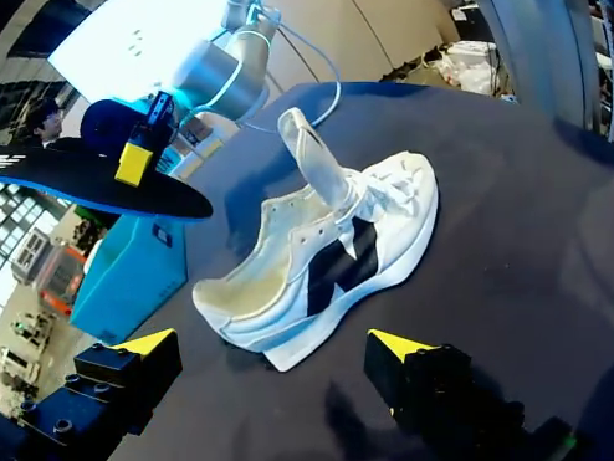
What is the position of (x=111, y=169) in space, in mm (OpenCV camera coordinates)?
(-160, -52, 170)

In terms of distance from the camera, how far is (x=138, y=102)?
0.268 meters

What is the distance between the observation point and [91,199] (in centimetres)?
13.1

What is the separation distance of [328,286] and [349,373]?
0.286 ft

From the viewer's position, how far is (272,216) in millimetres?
249

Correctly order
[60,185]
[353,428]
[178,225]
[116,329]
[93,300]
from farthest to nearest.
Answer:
[178,225], [116,329], [93,300], [353,428], [60,185]

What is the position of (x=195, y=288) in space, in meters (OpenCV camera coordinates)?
(-0.098, 0.052, 0.215)

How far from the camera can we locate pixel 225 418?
239mm

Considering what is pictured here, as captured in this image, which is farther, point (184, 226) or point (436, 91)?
point (184, 226)

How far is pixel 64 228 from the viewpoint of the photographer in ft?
15.641

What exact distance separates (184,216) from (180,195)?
0.033m

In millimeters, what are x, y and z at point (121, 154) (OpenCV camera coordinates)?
(-210, -90, 237)

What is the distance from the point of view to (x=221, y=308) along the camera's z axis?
0.690ft

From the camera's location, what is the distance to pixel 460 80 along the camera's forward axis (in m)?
1.527

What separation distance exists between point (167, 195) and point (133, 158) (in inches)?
1.76

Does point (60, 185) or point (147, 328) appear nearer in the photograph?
point (60, 185)

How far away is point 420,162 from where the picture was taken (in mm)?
259

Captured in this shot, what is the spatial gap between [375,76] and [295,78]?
2.779 feet

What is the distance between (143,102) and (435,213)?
15.24 inches

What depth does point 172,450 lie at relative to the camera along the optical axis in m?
0.227

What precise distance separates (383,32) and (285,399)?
282.7cm

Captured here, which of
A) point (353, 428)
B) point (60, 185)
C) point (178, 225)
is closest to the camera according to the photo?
point (60, 185)
